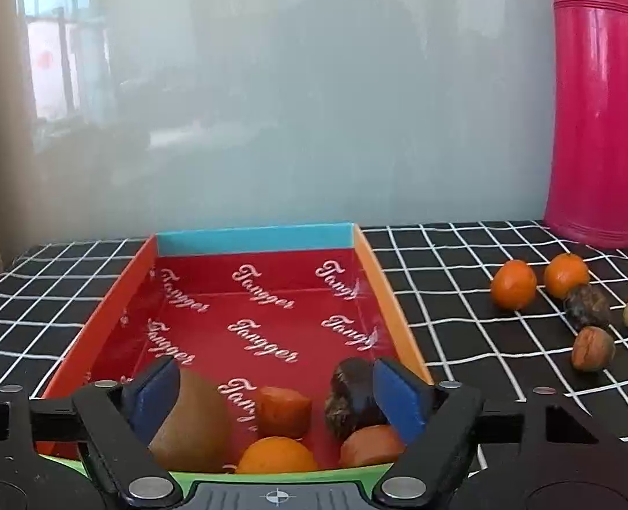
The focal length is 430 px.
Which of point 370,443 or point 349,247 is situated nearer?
point 370,443

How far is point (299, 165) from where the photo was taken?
0.510 metres

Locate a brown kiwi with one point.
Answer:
(195, 424)

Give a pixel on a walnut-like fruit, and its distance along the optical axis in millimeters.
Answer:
[593,349], 230 millimeters

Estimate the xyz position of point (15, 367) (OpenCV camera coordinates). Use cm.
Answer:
(-21.8, 8.4, 25.5)

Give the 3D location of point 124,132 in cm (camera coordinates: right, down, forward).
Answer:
(-23.6, -15.6, 48.9)

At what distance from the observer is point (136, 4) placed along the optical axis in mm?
427

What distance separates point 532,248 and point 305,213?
10.75 inches

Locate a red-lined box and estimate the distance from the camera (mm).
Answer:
[260,316], 324 mm

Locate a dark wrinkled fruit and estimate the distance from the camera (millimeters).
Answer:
(349, 400), 187 millimeters

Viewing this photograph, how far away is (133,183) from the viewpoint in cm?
51.4

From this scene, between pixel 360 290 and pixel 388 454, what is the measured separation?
0.576 feet

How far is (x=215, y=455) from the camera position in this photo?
0.568ft

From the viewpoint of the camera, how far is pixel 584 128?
0.399 metres

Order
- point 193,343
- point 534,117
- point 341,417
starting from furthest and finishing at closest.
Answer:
point 534,117 > point 193,343 > point 341,417

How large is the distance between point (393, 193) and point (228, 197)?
20.3 centimetres

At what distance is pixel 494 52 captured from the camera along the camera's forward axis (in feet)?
1.495

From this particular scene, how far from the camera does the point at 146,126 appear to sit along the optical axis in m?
0.487

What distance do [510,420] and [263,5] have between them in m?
0.489

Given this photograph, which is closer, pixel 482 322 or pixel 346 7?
pixel 482 322

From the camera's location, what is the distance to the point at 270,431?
7.96 inches
